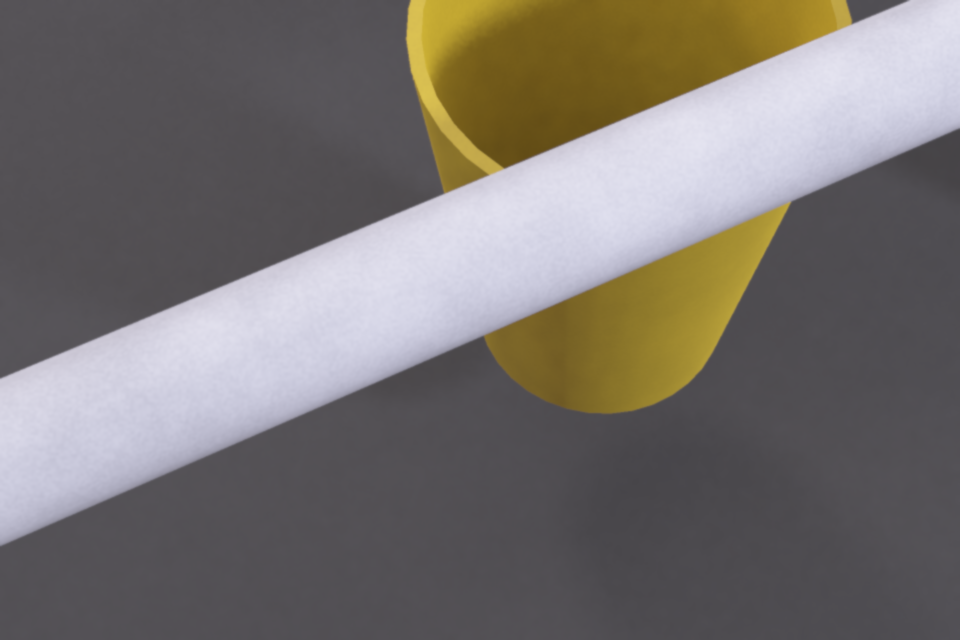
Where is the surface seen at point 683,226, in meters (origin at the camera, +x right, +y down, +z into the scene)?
(0.036, -0.017, 0.318)

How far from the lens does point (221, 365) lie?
29.7cm

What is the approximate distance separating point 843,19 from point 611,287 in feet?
0.237

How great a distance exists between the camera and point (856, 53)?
0.325m

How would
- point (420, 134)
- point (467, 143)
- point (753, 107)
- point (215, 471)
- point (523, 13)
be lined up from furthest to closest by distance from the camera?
point (420, 134) > point (215, 471) > point (523, 13) > point (467, 143) > point (753, 107)

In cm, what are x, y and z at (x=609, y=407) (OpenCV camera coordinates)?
(3.2, 2.2, 44.7)

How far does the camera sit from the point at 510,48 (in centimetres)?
41.7

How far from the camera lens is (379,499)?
488 mm

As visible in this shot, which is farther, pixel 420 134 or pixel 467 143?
pixel 420 134

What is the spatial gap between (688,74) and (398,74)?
148mm

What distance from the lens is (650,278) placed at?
37.1 cm

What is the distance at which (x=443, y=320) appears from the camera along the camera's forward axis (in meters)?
0.307

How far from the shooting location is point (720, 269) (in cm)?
38.0

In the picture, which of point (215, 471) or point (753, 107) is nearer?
point (753, 107)

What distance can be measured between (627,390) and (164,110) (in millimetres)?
192

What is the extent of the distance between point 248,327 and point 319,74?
26.8cm

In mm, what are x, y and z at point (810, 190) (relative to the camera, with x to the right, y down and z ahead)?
(61, -24, 330)

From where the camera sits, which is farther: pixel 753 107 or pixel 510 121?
pixel 510 121

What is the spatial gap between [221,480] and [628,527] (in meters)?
0.111

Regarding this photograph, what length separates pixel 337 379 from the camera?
305mm

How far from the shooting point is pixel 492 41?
41.0 centimetres

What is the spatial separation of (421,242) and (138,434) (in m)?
0.057

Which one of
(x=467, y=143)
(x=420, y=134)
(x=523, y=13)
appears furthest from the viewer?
(x=420, y=134)
